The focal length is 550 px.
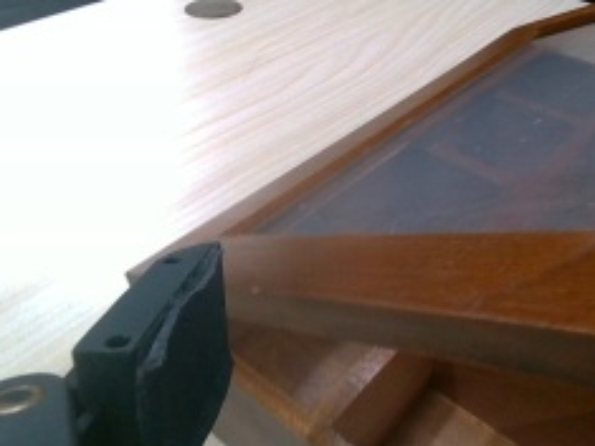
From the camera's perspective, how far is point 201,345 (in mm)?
86

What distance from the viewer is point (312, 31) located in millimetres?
455

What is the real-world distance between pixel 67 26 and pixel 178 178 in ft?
0.797

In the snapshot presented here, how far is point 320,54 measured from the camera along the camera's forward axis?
42.2 centimetres

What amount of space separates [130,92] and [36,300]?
0.182 m

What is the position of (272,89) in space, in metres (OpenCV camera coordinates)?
(-0.016, -0.090, 0.380)

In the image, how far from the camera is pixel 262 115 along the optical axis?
0.355 metres

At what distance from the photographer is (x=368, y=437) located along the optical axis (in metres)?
0.167

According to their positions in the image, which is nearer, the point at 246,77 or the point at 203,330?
the point at 203,330

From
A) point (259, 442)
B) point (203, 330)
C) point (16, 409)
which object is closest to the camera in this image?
point (16, 409)

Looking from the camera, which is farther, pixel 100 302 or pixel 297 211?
pixel 100 302

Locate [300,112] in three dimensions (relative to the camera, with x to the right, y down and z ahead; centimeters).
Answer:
(0.2, -7.0, 35.6)

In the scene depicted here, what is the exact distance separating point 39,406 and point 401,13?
1.570 feet

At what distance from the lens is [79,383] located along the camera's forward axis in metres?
0.071

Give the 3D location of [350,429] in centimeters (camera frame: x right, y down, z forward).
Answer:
(1.5, 5.7, 14.9)

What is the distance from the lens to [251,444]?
0.167 meters

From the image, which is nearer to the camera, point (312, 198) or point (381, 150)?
point (312, 198)

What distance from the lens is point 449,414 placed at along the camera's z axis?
189 mm

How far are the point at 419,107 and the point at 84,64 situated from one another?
27.0 centimetres

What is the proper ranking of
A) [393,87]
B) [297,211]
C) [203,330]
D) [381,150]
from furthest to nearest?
[393,87]
[381,150]
[297,211]
[203,330]

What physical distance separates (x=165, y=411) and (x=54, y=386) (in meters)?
0.014

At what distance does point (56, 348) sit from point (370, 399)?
0.445ft

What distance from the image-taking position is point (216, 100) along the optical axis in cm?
37.1
